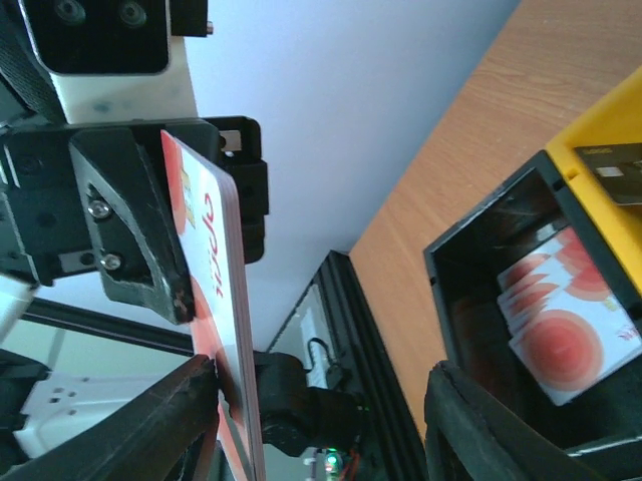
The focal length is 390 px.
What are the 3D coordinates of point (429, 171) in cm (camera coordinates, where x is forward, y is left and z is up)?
(50.4, -14.0, 8.6)

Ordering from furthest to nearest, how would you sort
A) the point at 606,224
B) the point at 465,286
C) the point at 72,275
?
the point at 465,286 → the point at 606,224 → the point at 72,275

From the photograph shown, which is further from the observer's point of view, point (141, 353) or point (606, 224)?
point (141, 353)

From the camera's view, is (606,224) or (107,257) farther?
(606,224)

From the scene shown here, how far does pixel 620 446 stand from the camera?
0.20m

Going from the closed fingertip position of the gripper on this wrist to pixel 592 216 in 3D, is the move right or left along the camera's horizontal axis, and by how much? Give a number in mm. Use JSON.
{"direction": "right", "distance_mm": 146}

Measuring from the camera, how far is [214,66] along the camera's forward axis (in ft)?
1.70

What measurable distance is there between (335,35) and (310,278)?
40.7cm

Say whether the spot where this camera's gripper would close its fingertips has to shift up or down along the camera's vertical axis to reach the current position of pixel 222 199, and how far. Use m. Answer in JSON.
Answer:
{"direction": "up", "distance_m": 0.039}

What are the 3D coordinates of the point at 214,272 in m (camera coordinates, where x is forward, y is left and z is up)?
(0.076, 0.021, -0.006)

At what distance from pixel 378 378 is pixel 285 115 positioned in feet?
1.24

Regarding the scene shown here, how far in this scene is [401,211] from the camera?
531 millimetres

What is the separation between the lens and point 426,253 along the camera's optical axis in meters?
0.32

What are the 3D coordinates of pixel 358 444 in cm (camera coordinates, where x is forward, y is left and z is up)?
(42.5, -4.1, -22.5)

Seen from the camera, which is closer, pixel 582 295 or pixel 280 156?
pixel 582 295

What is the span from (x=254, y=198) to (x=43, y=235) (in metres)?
0.09

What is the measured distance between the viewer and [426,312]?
16.44 inches

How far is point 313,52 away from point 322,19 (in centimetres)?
4.1

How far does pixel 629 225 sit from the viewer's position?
0.20 metres

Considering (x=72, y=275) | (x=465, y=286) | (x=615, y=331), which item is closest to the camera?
(x=72, y=275)

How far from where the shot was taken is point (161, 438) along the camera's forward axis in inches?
2.46

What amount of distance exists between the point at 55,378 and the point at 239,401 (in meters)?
0.39

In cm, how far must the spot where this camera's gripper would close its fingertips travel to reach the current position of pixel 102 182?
8.9

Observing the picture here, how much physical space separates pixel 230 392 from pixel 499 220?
266 millimetres

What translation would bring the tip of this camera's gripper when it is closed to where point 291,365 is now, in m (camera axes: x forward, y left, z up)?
(0.318, 0.032, -0.101)

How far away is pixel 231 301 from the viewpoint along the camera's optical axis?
2.76 inches

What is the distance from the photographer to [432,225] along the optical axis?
0.46 m
